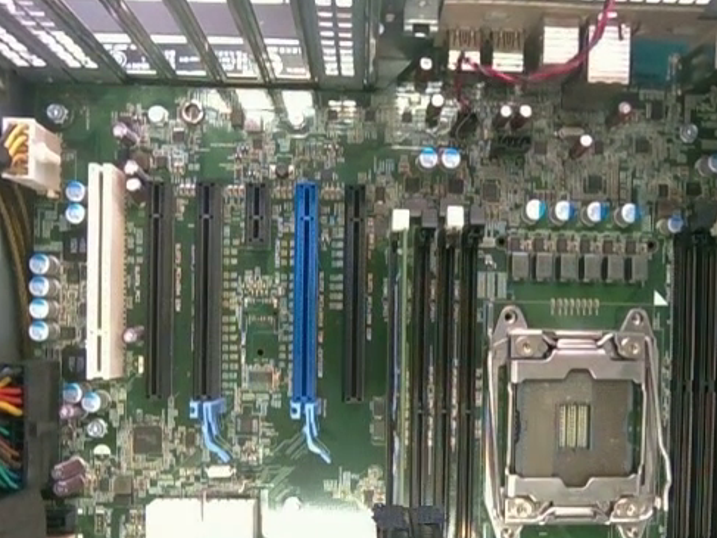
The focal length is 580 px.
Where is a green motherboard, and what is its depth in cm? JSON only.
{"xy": [396, 431], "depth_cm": 24.9}
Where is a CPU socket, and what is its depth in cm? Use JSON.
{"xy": [573, 435], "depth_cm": 25.1}
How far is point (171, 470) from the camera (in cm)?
24.7
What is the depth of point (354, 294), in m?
0.246
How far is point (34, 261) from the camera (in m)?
0.234
